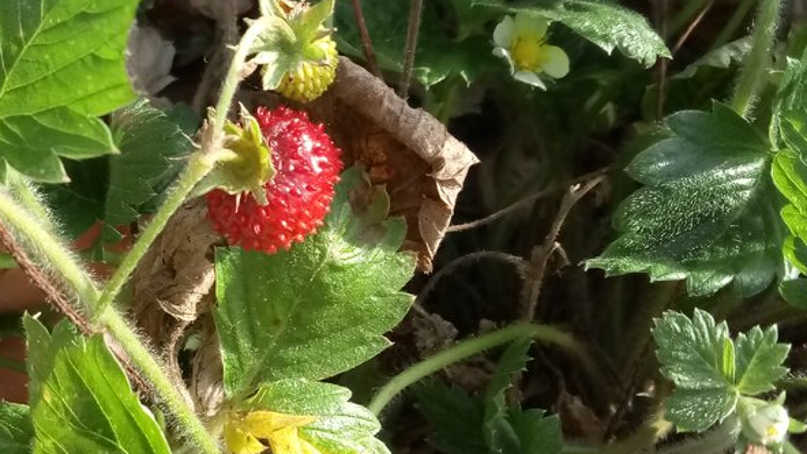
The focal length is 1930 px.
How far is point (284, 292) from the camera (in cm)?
19.7
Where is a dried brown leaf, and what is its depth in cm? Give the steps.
Position in the image: (397, 153)
Endpoints: (338, 63), (447, 224)
Size in pixels = √((447 - 338)² + (224 - 63)²) = 194 px
Physical size ≈ 2.0 cm
Distance from the camera = focal length × physical size / size in pixels = 1930 × 2.0 / 194 = 19.9 cm
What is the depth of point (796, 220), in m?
0.195
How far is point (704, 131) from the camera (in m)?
0.203
